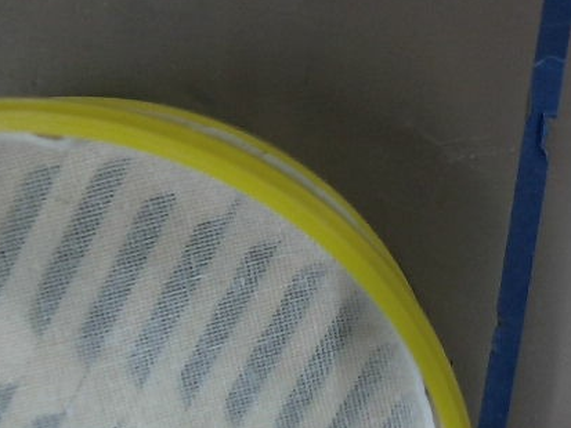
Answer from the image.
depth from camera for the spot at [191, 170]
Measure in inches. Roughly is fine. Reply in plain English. From the lens, the spot at [191, 170] is about 7 inches away.
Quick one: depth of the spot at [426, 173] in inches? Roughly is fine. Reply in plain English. The estimated depth of the spot at [426, 173] from the camera is 8 inches.
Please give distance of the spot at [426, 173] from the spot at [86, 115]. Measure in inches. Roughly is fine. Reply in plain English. The distance of the spot at [426, 173] from the spot at [86, 115] is about 4 inches.
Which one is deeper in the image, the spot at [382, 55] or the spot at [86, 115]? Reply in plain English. When the spot at [86, 115] and the spot at [382, 55] are compared by camera distance, the farther is the spot at [382, 55].
